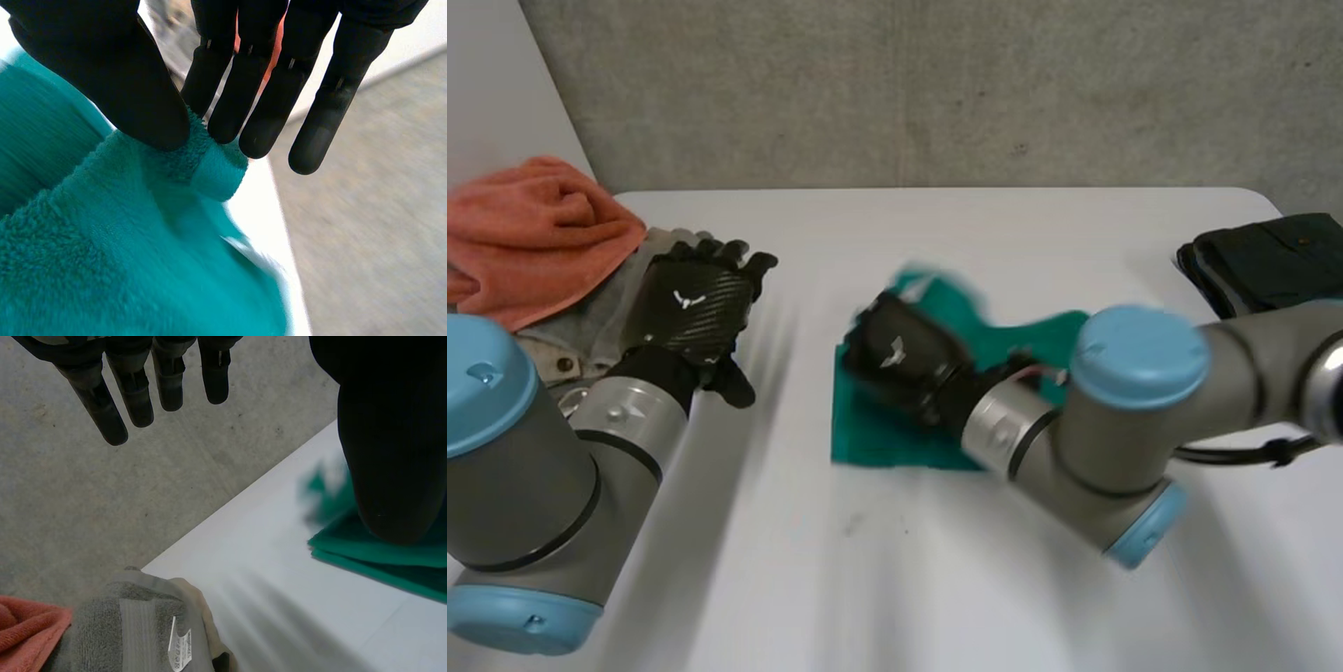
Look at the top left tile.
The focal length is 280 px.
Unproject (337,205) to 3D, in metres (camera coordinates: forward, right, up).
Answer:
(0.649, 0.276, -0.095)

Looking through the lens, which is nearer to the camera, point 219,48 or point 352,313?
point 219,48

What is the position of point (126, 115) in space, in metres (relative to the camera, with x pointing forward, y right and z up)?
(0.076, -0.026, 0.014)

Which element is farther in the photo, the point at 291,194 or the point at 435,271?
the point at 291,194

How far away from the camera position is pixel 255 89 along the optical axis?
139 millimetres

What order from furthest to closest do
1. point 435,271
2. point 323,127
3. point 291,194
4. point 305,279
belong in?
point 291,194, point 305,279, point 435,271, point 323,127

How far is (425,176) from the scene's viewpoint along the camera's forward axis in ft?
1.912

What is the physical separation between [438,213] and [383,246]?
12.2 centimetres

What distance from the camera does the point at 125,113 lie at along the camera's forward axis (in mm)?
76

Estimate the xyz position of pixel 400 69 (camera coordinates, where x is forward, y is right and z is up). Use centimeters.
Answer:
(76.0, 49.8, 26.9)

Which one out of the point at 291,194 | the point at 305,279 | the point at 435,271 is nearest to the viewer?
the point at 435,271

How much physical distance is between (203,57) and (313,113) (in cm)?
5.9

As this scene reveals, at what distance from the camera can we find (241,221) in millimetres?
414

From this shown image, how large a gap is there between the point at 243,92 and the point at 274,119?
0.069 ft

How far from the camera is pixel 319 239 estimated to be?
627 millimetres

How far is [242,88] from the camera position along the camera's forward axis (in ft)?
0.448

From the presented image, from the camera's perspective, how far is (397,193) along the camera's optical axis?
594mm

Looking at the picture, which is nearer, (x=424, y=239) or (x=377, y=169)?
(x=424, y=239)

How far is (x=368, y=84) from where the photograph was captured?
0.787m

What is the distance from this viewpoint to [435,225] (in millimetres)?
525

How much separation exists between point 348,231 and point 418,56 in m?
0.527

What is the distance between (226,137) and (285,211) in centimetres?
61.4

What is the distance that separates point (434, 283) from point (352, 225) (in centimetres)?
16.9
